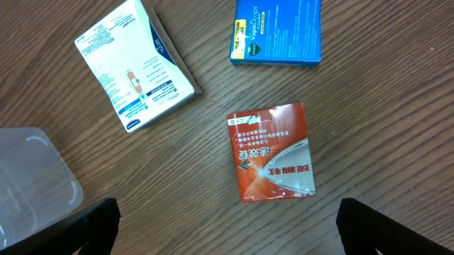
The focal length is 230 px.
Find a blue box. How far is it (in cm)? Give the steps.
Position in the image: (277, 35)
Edges: (233, 33), (320, 33)
Apparent size = 320 − 233 = 87 px
True size ≈ 7.6 cm
Depth = focal length × true size ÷ apparent size = 230 × 7.6 ÷ 87 = 20.1 cm
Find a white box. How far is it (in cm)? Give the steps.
Position in the image: (131, 57)
Edges: (107, 15), (164, 112)
Apparent size = √((164 − 107)² + (112 − 15)²) = 113 px
True size ≈ 10.9 cm
Depth = focal length × true size ÷ apparent size = 230 × 10.9 ÷ 113 = 22.2 cm
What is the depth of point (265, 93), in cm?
23.9
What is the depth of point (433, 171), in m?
0.218
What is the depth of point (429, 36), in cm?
21.1
